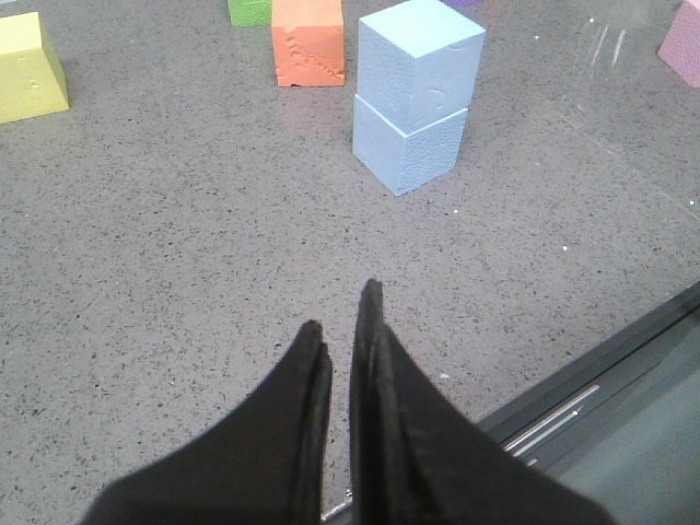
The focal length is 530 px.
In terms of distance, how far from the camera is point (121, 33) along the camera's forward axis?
56.0 cm

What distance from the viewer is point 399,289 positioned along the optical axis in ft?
1.175

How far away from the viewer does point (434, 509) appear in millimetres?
57

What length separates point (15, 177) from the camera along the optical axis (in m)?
0.420

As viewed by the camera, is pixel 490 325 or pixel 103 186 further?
pixel 103 186

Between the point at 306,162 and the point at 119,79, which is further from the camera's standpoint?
the point at 119,79

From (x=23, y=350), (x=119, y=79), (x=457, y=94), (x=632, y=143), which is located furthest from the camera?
(x=119, y=79)

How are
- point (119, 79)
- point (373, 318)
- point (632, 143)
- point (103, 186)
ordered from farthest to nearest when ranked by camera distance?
point (119, 79)
point (632, 143)
point (103, 186)
point (373, 318)

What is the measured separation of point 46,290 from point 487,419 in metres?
0.289

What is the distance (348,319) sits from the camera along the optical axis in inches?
13.49

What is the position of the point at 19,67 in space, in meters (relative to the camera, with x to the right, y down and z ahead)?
(-0.265, -0.137, 0.432)

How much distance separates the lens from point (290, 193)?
1.359 feet

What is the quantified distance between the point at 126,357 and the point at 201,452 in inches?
11.32

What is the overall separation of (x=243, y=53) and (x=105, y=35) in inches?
5.78

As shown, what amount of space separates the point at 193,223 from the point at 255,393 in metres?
0.328

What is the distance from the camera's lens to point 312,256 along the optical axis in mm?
375

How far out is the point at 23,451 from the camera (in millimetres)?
287

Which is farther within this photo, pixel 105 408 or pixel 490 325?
pixel 490 325

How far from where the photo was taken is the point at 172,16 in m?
0.583

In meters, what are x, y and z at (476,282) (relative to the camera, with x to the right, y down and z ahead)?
(0.085, 0.030, 0.363)

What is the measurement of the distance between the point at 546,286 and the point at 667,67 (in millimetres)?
324

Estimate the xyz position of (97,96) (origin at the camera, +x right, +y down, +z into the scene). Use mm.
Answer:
(-229, -128, 490)

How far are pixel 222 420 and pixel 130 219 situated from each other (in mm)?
354
